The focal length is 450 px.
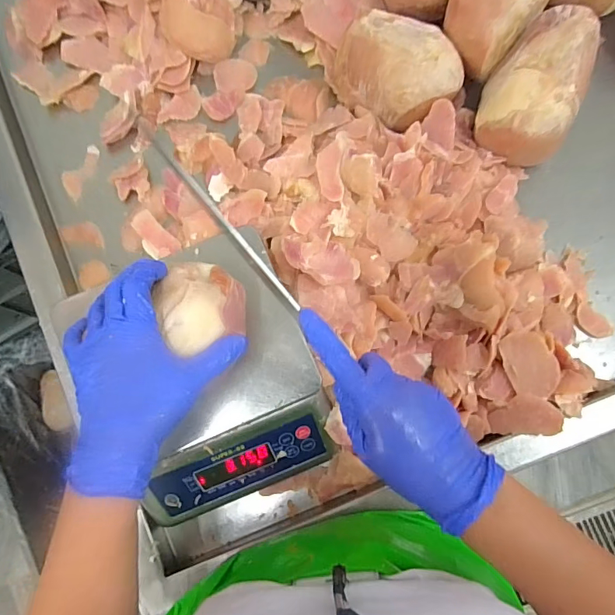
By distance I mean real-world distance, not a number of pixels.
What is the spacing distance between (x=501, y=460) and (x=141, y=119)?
23.56 inches

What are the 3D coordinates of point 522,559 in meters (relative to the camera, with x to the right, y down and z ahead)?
(0.144, 0.170, 0.290)

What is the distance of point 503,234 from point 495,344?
125 millimetres

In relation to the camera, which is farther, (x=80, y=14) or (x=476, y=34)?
(x=80, y=14)

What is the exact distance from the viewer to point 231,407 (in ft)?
1.404

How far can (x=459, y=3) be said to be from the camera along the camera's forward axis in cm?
55.2

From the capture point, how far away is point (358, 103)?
0.576 metres

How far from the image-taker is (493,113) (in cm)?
53.6

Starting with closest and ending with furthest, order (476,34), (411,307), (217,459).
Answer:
(217,459) → (411,307) → (476,34)

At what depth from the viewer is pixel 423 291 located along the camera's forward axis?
501 mm

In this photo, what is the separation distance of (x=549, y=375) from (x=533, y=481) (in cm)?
93.6

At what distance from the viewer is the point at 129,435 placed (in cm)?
30.1

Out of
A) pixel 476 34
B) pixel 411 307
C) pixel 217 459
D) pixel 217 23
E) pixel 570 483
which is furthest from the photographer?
pixel 570 483

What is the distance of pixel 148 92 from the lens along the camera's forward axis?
1.998 feet

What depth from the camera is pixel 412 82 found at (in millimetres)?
534

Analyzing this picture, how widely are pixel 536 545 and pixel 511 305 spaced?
0.846 ft

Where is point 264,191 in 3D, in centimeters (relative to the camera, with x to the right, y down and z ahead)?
(-5.1, -13.2, 53.4)

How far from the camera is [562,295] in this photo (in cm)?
52.2

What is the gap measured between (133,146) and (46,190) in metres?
0.127

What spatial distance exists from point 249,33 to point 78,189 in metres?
0.312

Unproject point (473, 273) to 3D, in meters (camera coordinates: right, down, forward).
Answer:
(0.181, -0.035, 0.500)

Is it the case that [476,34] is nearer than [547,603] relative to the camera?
No

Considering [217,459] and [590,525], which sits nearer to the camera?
[217,459]
